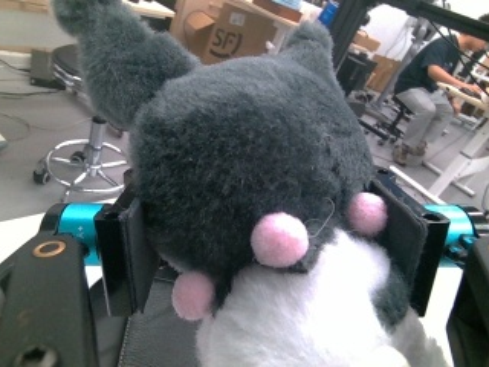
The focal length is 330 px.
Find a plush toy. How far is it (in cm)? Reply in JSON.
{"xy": [249, 155], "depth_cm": 7.7}
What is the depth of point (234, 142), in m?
0.077
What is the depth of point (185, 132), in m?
0.078
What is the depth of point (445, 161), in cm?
323.4
